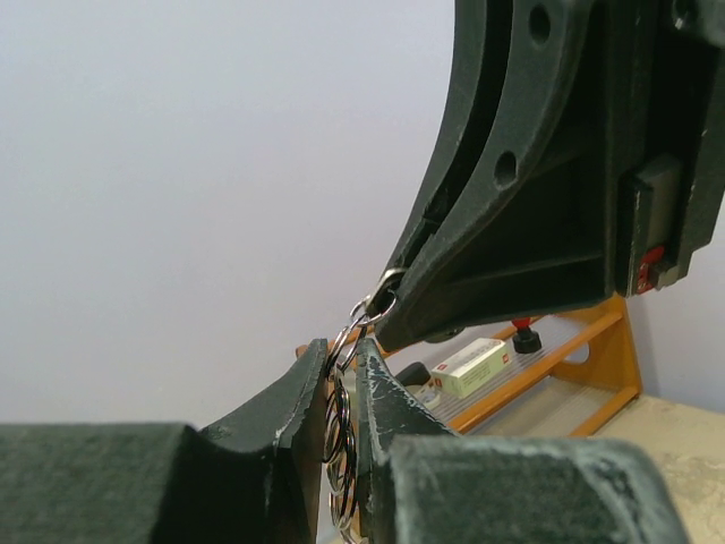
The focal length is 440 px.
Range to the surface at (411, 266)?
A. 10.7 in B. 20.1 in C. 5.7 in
C

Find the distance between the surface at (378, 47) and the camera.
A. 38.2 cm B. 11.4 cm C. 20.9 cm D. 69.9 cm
D

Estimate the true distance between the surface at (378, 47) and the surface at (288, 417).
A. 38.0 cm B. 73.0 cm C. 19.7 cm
B

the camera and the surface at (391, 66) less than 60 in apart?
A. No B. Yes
B

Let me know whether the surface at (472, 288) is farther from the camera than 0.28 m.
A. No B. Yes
A

